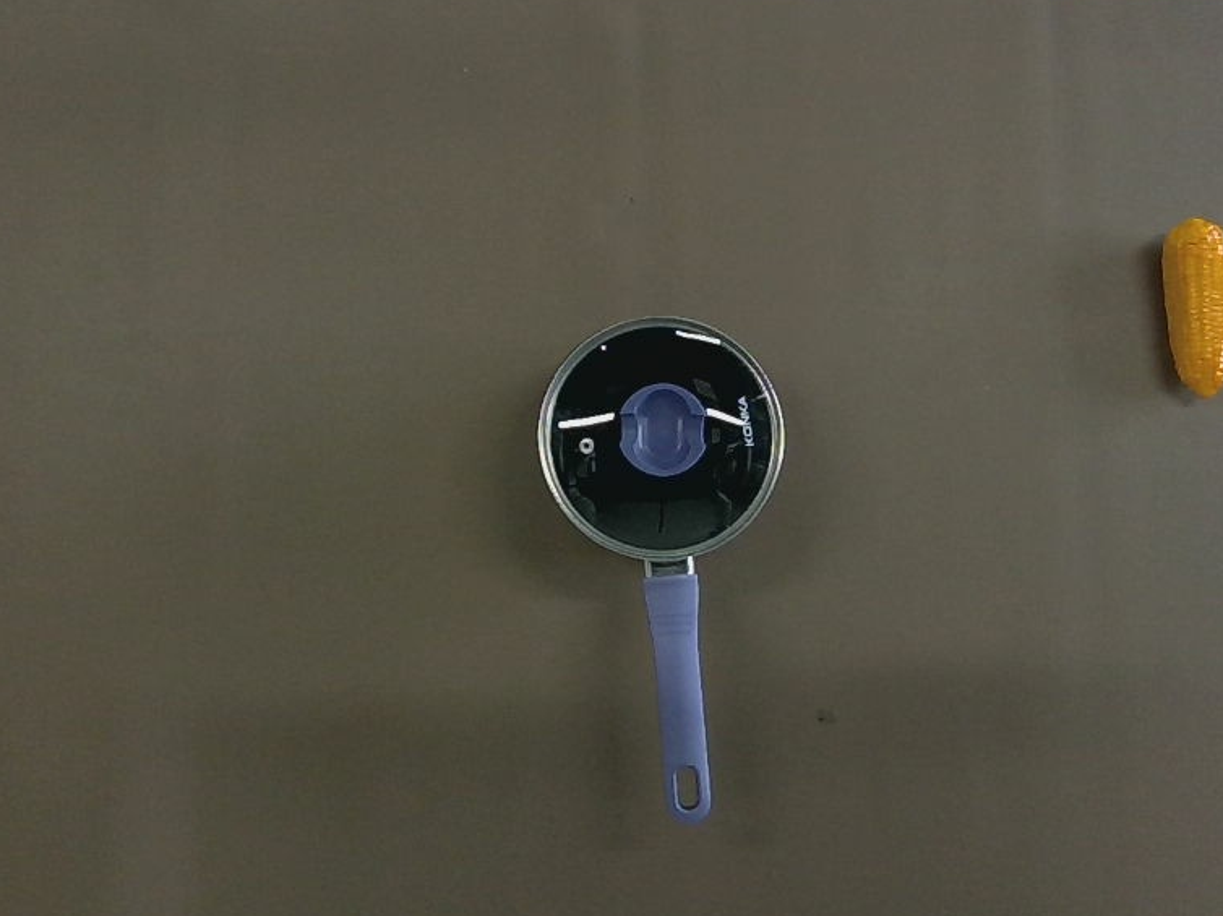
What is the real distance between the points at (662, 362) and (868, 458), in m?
0.181
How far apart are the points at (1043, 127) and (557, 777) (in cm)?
65.5
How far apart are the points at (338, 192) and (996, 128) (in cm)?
54.4
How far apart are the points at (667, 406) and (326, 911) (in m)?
0.456
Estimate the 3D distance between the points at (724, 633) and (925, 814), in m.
0.204
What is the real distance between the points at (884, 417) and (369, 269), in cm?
42.9
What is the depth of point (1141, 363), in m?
0.889
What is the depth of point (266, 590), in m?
0.857
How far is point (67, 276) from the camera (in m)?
0.886
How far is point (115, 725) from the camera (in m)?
0.828
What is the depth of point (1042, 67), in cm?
92.7
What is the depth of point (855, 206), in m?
0.902
